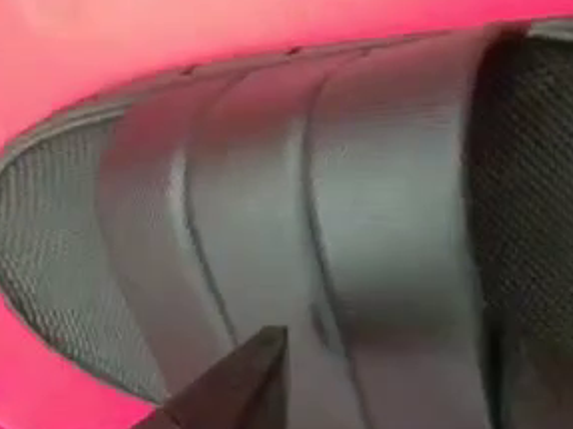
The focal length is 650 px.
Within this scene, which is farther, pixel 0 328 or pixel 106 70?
pixel 0 328

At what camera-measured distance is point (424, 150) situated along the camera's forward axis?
0.330ft

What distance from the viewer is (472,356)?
10.4cm

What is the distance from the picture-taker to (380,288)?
0.107m

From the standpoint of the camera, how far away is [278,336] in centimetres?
9.9

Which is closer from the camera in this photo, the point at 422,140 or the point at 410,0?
the point at 422,140

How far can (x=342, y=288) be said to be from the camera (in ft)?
0.360

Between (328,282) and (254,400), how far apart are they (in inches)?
1.47

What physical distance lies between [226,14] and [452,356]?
111 millimetres

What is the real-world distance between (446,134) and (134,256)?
0.240 ft

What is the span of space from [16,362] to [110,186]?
0.452 ft

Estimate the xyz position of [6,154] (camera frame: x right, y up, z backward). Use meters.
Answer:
(-0.075, 0.016, -0.179)

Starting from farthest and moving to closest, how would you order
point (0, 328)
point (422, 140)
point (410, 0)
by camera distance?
point (0, 328) > point (410, 0) > point (422, 140)

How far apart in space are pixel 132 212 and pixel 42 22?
0.282ft

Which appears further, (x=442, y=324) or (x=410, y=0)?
(x=410, y=0)

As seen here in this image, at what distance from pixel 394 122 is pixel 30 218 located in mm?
121

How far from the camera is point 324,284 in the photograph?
111 mm

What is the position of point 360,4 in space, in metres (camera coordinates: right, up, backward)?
(0.019, 0.052, -0.163)

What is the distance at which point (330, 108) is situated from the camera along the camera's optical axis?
0.109 m

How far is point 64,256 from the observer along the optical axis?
187 mm

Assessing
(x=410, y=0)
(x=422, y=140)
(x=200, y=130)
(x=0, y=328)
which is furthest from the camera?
(x=0, y=328)

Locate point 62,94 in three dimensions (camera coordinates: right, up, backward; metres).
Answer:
(-0.066, 0.036, -0.199)

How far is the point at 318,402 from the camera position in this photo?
123 mm
